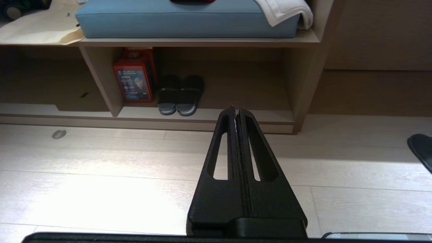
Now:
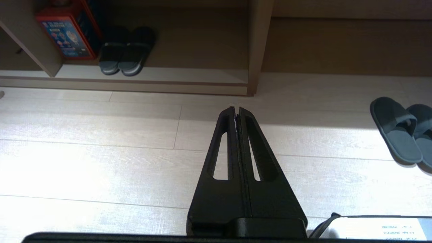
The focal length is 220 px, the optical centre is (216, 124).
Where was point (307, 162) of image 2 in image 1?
[362, 194]
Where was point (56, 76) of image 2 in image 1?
[118, 116]
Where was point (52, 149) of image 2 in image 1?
[113, 182]
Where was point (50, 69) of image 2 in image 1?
[113, 109]
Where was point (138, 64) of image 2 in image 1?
[193, 106]
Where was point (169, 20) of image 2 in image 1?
[213, 71]
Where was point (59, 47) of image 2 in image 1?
[124, 91]
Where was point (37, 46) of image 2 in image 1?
[110, 89]
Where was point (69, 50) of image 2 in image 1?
[131, 94]
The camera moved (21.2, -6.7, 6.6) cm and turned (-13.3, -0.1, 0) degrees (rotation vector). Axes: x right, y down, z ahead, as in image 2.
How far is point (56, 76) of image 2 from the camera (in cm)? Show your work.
Same point in image 1: (118, 116)
Lens distortion: small
Corrected for the turn = (118, 116) rotated by (13.3, 0.1, 0) degrees = (115, 64)
Parallax in x = 115 − 56 = 59 px
Pixels from centre = 115 − 216 = -101 px
Depth = (focal length × move right − pixels from centre × move ahead) / parallax = (220 × 21.2 − (-101) × 6.6) / 59 = (4664 − (-666.6)) / 59 = 5330.6 / 59 = 90.3 cm
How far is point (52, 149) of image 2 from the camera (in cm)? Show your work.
Same point in image 1: (113, 182)
Lens distortion: small
Corrected for the turn = (113, 182) rotated by (13.3, 0.1, 0) degrees = (117, 130)
Parallax in x = 117 − 52 = 65 px
Pixels from centre = 117 − 216 = -99 px
Depth = (focal length × move right − pixels from centre × move ahead) / parallax = (220 × 21.2 − (-99) × 6.6) / 65 = (4664 − (-653.4)) / 65 = 5317.4 / 65 = 81.8 cm
